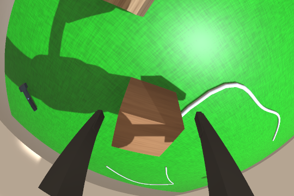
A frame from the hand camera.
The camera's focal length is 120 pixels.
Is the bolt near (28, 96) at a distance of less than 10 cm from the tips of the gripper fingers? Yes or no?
No
